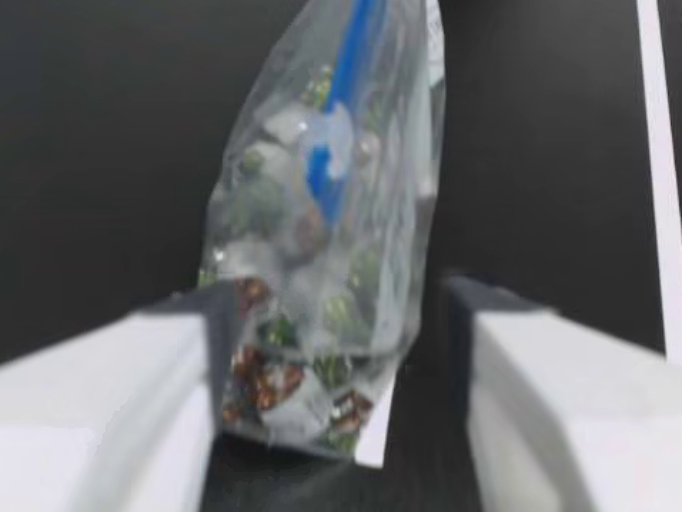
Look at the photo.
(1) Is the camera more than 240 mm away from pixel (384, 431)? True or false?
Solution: true
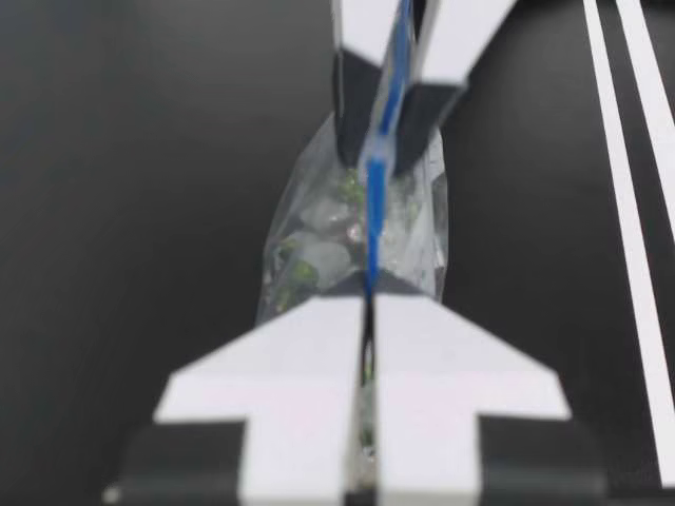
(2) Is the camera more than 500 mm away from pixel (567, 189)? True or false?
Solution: false
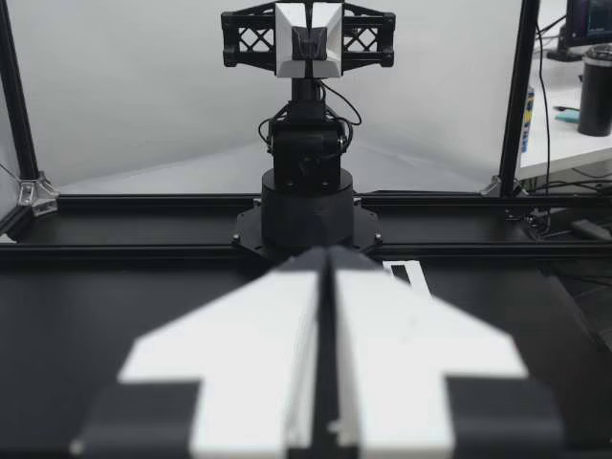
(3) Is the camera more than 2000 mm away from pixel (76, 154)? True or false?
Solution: false
